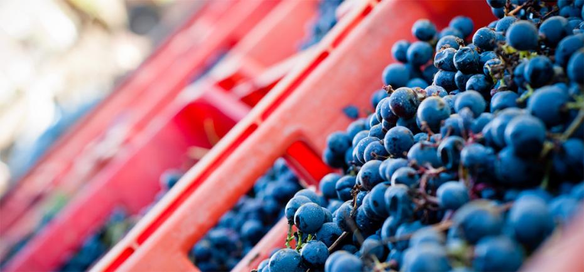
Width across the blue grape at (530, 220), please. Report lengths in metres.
0.014 m.
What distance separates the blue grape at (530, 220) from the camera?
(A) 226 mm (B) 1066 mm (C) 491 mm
A
